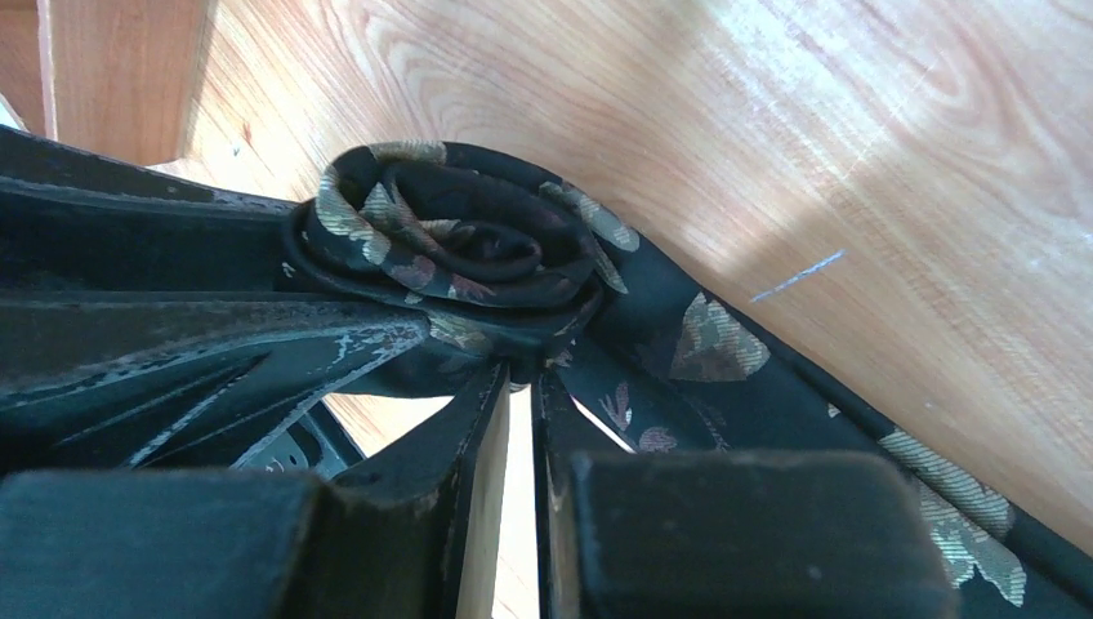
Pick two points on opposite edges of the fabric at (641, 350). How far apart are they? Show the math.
Actual span ~ 14.9 cm
Edge pixels: (290, 221), (959, 468)
Apparent span = sqrt((959 - 290)**2 + (468 - 221)**2) = 713 px
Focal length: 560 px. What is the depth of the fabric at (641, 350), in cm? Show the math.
Depth = focal length * actual span / apparent span = 560 * 14.9 / 713 = 11.7 cm
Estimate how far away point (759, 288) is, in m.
0.128
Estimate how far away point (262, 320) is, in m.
0.097
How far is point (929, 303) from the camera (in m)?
0.109
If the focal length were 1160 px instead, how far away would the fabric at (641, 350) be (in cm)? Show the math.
Depth = focal length * actual span / apparent span = 1160 * 14.9 / 713 = 24.2 cm
